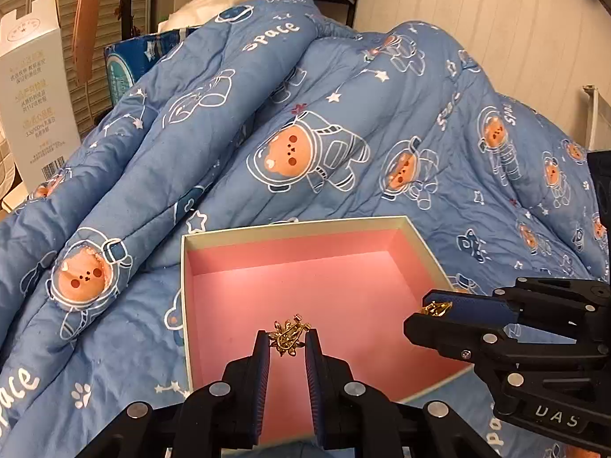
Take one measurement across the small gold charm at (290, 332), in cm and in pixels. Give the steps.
Physical size: about 1.9 cm
Edge pixels: (276, 348), (301, 321)
Size in the image = sqrt((301 - 276)^2 + (348 - 321)^2) = 37 px
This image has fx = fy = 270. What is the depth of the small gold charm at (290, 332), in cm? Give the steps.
Depth = focal length * physical size / size in the image = 270 * 1.9 / 37 = 13.9 cm
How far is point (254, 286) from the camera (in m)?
0.23
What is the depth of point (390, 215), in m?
0.29
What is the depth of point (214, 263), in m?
0.22
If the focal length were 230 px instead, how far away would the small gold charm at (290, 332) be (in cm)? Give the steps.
Depth = focal length * physical size / size in the image = 230 * 1.9 / 37 = 11.8 cm
